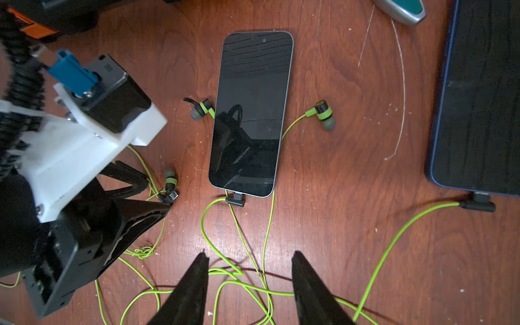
> How far does the hand have to reach forward to get level with the black phone @ (257, 53)? (in centimetres) No need to be exact. Format: JSON
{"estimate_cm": 14}
> Tell me the sideways distance I'd have to cover to line up with the earbud @ (322, 110). (in centimetres) No need to be exact. Format: JSON Count right as positive.
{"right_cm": 6}
> Please estimate how far the earbud @ (322, 110) lies ahead of the gripper tips along its pointing axis. (in centimetres) No need to be exact. Format: JSON
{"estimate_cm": 10}
> Say the move that gets the fingers lined up with the black phone @ (257, 53). (in centimetres) No need to be exact. Format: JSON Count right and down as positive.
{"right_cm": 0, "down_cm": -9}
